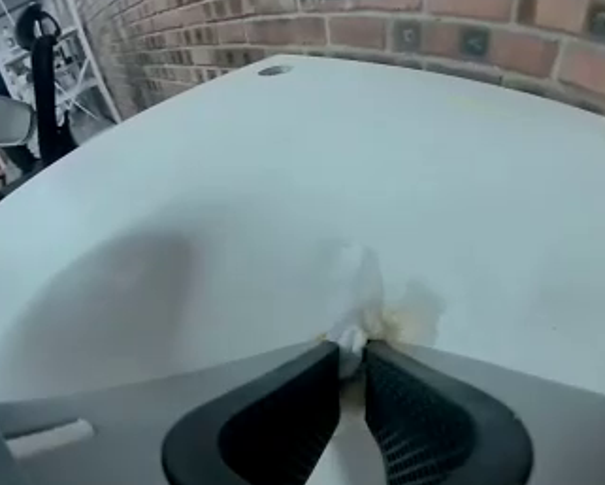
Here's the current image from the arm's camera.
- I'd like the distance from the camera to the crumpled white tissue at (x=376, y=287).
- Estimated at 5.5 inches.
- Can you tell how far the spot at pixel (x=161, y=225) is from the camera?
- I'd estimate 7.9 inches.
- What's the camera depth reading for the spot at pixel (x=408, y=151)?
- Close to 8.2 inches.
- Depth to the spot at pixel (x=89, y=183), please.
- It's about 10.5 inches away.
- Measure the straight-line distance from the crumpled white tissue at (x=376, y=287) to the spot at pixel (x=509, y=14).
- They're about 14.1 inches apart.
